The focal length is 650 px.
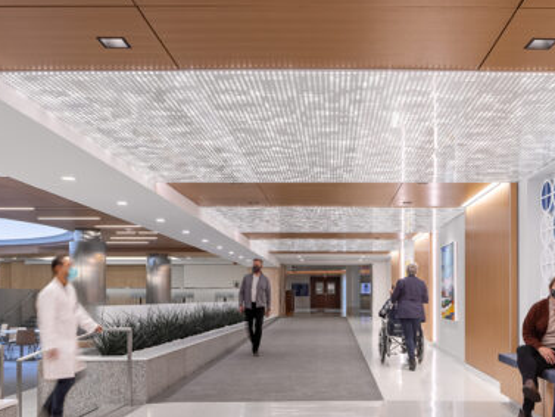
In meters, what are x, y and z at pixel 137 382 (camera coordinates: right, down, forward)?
(-1.43, 1.79, 6.73)

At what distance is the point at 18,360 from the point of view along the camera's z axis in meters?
5.18

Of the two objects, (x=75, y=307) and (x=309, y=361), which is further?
(x=309, y=361)

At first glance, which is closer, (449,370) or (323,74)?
(323,74)

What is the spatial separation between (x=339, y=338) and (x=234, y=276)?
22.4m

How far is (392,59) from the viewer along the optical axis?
12.3 feet

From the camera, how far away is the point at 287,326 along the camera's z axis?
22011 mm

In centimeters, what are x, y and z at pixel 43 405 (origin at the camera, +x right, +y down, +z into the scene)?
(-192, 163, 546)

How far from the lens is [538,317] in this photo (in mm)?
5331

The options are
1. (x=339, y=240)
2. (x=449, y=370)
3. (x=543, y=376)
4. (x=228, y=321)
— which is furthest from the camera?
(x=339, y=240)

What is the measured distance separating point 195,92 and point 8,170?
9.80ft

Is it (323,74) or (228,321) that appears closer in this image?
(323,74)

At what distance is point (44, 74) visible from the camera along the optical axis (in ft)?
14.0

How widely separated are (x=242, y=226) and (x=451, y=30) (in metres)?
11.0

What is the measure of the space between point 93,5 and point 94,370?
14.6 ft

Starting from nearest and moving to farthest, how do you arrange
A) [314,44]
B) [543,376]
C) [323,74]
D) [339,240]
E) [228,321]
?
[314,44], [323,74], [543,376], [228,321], [339,240]

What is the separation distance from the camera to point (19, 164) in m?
6.44

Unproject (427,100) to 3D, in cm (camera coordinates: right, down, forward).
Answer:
(110, -78, 467)

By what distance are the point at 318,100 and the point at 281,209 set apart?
6.44 meters

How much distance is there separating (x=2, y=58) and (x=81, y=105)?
1071mm

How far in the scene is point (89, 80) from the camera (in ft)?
14.4

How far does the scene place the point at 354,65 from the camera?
3.85 metres

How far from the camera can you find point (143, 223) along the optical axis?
12.3m
